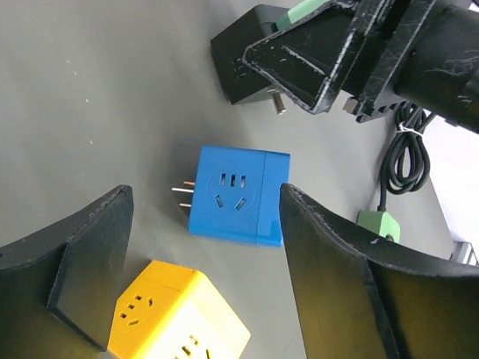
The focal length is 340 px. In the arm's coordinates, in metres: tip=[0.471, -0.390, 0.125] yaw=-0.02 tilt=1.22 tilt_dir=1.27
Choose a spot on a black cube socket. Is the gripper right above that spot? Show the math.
Black cube socket: pixel (244, 86)
Going straight down, the gripper lands at: (114, 208)
Gap right in the image ≈ 0.089 m
Gap up in the image ≈ 0.100 m
Image right, in the arm's axes = (cos(yaw), sin(yaw)) = (cos(-0.02), sin(-0.02)) = (1.000, -0.020)
Image up, in the arm's axes = (-sin(yaw), cos(yaw)) = (0.020, 1.000)
Move = gap right × image right + gap up × image up = 0.089 × (1.000, -0.020) + 0.100 × (0.020, 1.000) = (0.091, 0.098) m
Goal = tip + move = (0.471, -0.390) + (0.091, 0.098) = (0.562, -0.292) m
Length of the move = √(0.091² + 0.098²) = 0.134 m
Lined up (within 0.02 m)? 0.134 ≥ 0.02, so no
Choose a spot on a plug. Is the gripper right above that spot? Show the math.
Plug: pixel (236, 188)
Going straight down, the gripper lands at: (114, 208)
Gap right in the image ≈ 0.056 m
Gap up in the image ≈ 0.011 m
Image right, in the arm's axes = (cos(yaw), sin(yaw)) = (cos(-0.02), sin(-0.02)) = (1.000, -0.020)
Image up, in the arm's axes = (-sin(yaw), cos(yaw)) = (0.020, 1.000)
Move = gap right × image right + gap up × image up = 0.056 × (1.000, -0.020) + 0.011 × (0.020, 1.000) = (0.056, 0.010) m
Goal = tip + move = (0.471, -0.390) + (0.056, 0.010) = (0.527, -0.380) m
Length of the move = √(0.056² + 0.010²) = 0.057 m
Lined up (within 0.02 m)? 0.057 ≥ 0.02, so no
